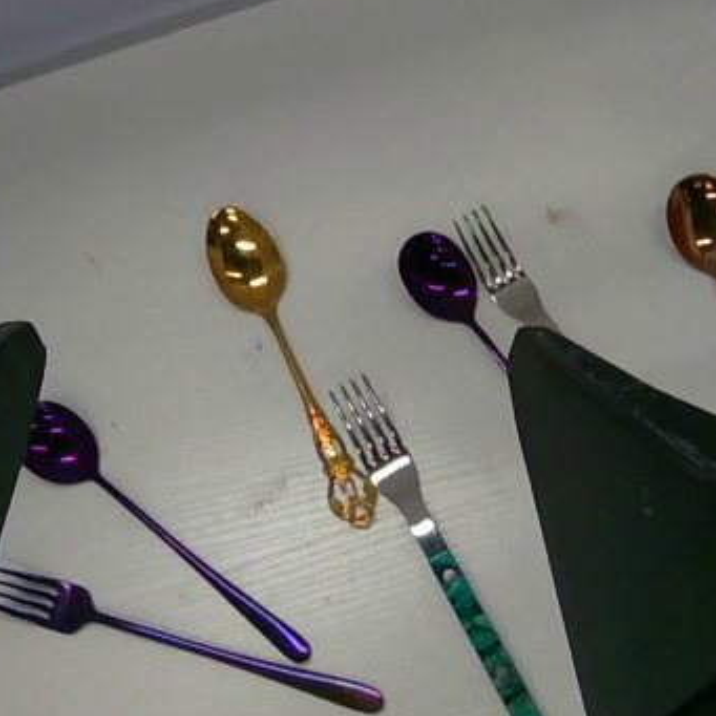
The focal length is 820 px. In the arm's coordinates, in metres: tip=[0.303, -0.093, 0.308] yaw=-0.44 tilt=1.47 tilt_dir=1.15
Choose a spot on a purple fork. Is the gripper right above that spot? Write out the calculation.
Purple fork: pixel (53, 603)
Spot straight below the gripper: (414, 619)
Offset right in the picture ≈ -0.186 m
Offset up in the picture ≈ 0.011 m
Picture right, in the arm's axes = (cos(yaw), sin(yaw)) = (cos(-0.44), sin(-0.44)) = (0.905, -0.426)
Picture up, in the arm's axes = (-sin(yaw), cos(yaw)) = (0.426, 0.905)
Move = offset right × picture right + offset up × picture up = -0.186 × (0.905, -0.426) + 0.011 × (0.426, 0.905) = (-0.164, 0.089) m
Target = tip + move = (0.303, -0.093) + (-0.164, 0.089) = (0.139, -0.004) m
Distance to move = √((-0.164)² + 0.089²) = 0.187 m
Lined up (within 0.02 m)? 0.187 ≥ 0.02, so no
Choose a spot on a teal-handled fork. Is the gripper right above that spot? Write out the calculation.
Teal-handled fork: pixel (366, 423)
Spot straight below the gripper: (414, 619)
Offset right in the picture ≈ -0.020 m
Offset up in the picture ≈ 0.098 m
Picture right, in the arm's axes = (cos(yaw), sin(yaw)) = (cos(-0.44), sin(-0.44)) = (0.905, -0.426)
Picture up, in the arm's axes = (-sin(yaw), cos(yaw)) = (0.426, 0.905)
Move = offset right × picture right + offset up × picture up = -0.020 × (0.905, -0.426) + 0.098 × (0.426, 0.905) = (0.024, 0.097) m
Target = tip + move = (0.303, -0.093) + (0.024, 0.097) = (0.327, 0.004) m
Distance to move = √(0.024² + 0.097²) = 0.100 m
Lined up (within 0.02 m)? 0.100 ≥ 0.02, so no
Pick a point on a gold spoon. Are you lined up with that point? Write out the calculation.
Gold spoon: pixel (244, 261)
Spot straight below the gripper: (414, 619)
Offset right in the picture ≈ -0.085 m
Offset up in the picture ≈ 0.193 m
Picture right, in the arm's axes = (cos(yaw), sin(yaw)) = (cos(-0.44), sin(-0.44)) = (0.905, -0.426)
Picture up, in the arm's axes = (-sin(yaw), cos(yaw)) = (0.426, 0.905)
Move = offset right × picture right + offset up × picture up = -0.085 × (0.905, -0.426) + 0.193 × (0.426, 0.905) = (0.005, 0.211) m
Target = tip + move = (0.303, -0.093) + (0.005, 0.211) = (0.308, 0.118) m
Distance to move = √(0.005² + 0.211²) = 0.211 m
Lined up (within 0.02 m)? 0.211 ≥ 0.02, so no
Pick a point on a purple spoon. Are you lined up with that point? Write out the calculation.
Purple spoon: pixel (64, 446)
Spot straight below the gripper: (414, 619)
Offset right in the picture ≈ -0.186 m
Offset up in the picture ≈ 0.090 m
Picture right, in the arm's axes = (cos(yaw), sin(yaw)) = (cos(-0.44), sin(-0.44)) = (0.905, -0.426)
Picture up, in the arm's axes = (-sin(yaw), cos(yaw)) = (0.426, 0.905)
Move = offset right × picture right + offset up × picture up = -0.186 × (0.905, -0.426) + 0.090 × (0.426, 0.905) = (-0.130, 0.161) m
Target = tip + move = (0.303, -0.093) + (-0.130, 0.161) = (0.173, 0.068) m
Distance to move = √((-0.130)² + 0.161²) = 0.207 m
Lined up (within 0.02 m)? 0.207 ≥ 0.02, so no
